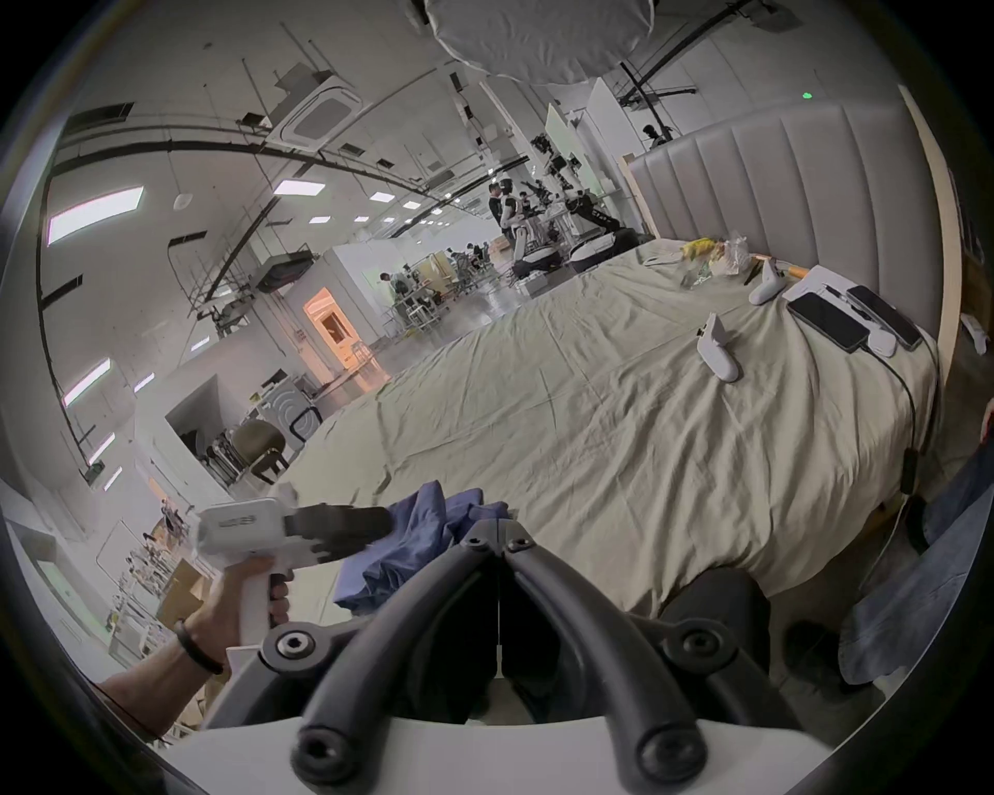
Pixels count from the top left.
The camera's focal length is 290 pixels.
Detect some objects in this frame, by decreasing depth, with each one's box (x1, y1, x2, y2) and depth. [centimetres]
1. brown chair: [231, 419, 288, 485]; 153.9 cm
2. yellow object: [681, 238, 717, 260]; 65.1 cm
3. clear plastic bag: [681, 259, 712, 289]; 58.1 cm
4. clear plastic bag: [709, 230, 750, 276]; 47.0 cm
5. white handheld controller: [697, 312, 741, 383]; 35.8 cm

